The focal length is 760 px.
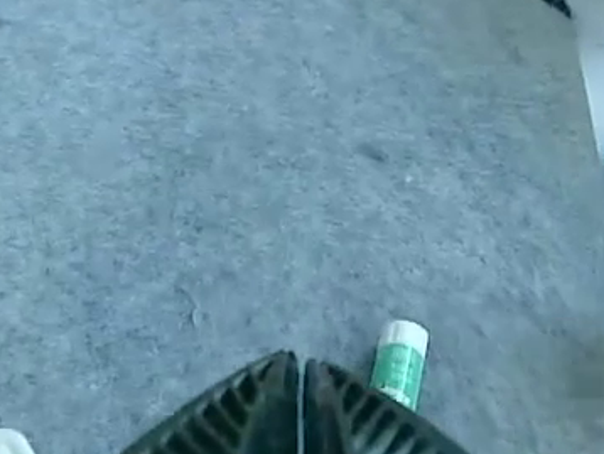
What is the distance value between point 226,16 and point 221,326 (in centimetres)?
22.7

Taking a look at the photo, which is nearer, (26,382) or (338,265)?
(26,382)

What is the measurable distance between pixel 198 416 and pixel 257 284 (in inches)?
8.84

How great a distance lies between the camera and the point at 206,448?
0.341 ft

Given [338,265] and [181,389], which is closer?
[181,389]

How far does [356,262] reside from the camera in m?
0.344

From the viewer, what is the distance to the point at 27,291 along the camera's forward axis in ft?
1.069

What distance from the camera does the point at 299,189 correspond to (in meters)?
0.373

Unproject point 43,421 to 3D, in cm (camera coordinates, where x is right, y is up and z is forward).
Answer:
(-9.4, -7.1, 28.7)

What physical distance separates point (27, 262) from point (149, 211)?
2.22 inches

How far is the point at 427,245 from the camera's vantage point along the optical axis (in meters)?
0.353

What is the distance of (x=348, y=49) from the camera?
45.4 centimetres

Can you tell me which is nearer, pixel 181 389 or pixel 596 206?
pixel 181 389

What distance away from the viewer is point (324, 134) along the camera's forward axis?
1.318ft

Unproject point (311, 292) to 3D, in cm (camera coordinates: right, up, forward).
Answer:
(0.4, -2.9, 33.1)

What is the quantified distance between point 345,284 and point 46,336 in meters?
0.124

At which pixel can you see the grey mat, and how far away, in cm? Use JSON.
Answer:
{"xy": [135, 159], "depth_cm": 38.1}

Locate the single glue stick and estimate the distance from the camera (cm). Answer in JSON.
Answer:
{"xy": [399, 362], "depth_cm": 28.8}

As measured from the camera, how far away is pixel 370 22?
47.4 cm
